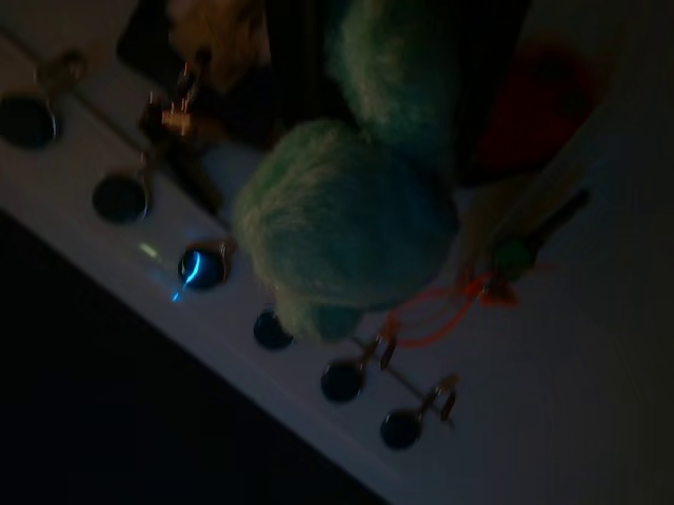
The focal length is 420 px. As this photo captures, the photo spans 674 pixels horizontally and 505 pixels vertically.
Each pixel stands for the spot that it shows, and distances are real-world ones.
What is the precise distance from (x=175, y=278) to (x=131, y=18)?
10.6 centimetres

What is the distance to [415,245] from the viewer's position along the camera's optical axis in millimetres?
68

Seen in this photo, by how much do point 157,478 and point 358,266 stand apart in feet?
0.731

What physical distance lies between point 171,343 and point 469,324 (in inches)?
5.86

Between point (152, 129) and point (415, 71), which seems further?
point (152, 129)

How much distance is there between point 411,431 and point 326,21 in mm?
213

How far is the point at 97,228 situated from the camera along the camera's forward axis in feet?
0.603

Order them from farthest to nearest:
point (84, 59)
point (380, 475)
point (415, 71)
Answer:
point (380, 475)
point (84, 59)
point (415, 71)

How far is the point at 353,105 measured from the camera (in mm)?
66

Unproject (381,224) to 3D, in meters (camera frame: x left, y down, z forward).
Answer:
(-0.007, -0.005, 0.065)

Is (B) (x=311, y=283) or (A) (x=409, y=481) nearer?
(B) (x=311, y=283)

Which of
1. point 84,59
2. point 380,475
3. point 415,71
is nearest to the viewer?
point 415,71

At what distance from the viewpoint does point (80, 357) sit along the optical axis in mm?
204

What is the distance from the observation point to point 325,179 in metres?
0.063

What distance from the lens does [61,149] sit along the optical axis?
6.72 inches

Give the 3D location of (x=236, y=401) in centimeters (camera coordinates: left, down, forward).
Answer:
(5.3, 7.4, 21.8)

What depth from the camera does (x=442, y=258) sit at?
7.3 cm

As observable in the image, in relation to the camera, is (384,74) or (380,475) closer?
(384,74)

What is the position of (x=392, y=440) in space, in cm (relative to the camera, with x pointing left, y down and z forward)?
(-3.0, 9.9, 22.8)

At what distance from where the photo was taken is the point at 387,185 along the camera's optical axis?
63 mm

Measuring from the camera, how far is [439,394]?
22.4cm

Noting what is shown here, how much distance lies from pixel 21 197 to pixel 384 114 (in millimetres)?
183

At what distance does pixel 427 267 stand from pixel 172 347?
6.75 inches
